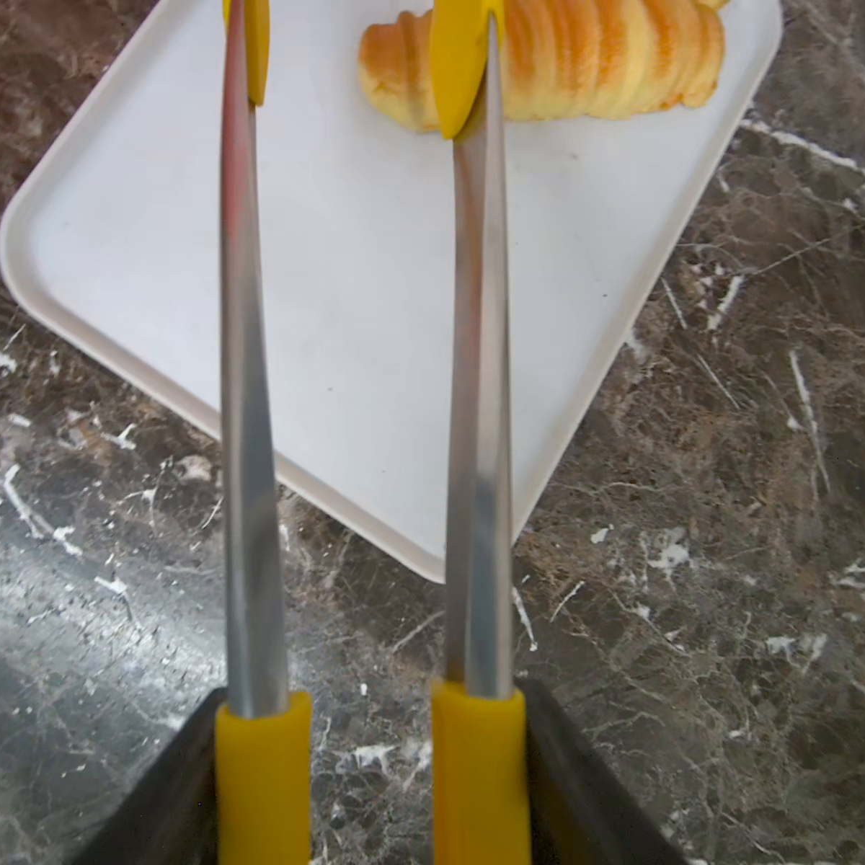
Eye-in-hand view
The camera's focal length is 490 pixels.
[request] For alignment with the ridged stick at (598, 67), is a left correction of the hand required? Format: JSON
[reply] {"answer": false}
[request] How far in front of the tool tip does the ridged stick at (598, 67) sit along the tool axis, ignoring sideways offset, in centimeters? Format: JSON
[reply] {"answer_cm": 23.6}
